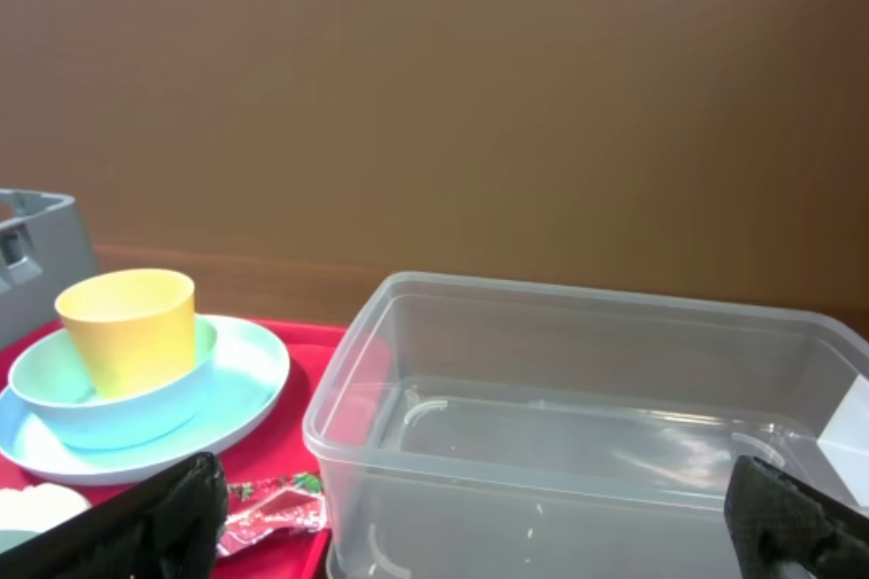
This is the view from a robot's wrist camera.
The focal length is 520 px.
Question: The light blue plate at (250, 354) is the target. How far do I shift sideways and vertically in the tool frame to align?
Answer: Move 18.5 centimeters to the left and 15.4 centimeters down.

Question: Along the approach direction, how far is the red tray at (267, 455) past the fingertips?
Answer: 18.8 centimeters ahead.

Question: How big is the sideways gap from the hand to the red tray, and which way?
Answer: 13.6 centimeters to the left.

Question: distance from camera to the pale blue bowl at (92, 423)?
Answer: I'd say 30.1 centimeters.

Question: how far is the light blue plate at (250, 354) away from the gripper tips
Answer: Around 37.6 centimeters, I'd say.

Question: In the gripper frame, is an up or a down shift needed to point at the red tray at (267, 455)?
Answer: In the gripper's own frame, the vertical direction toward the red tray at (267, 455) is down.

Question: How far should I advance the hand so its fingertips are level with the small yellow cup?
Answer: 20.0 centimeters along the approach axis.

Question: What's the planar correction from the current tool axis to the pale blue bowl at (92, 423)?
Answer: To line the gripper up with the pale blue bowl at (92, 423) in its own frame, it should move 22.4 centimeters to the left and 12.6 centimeters down.

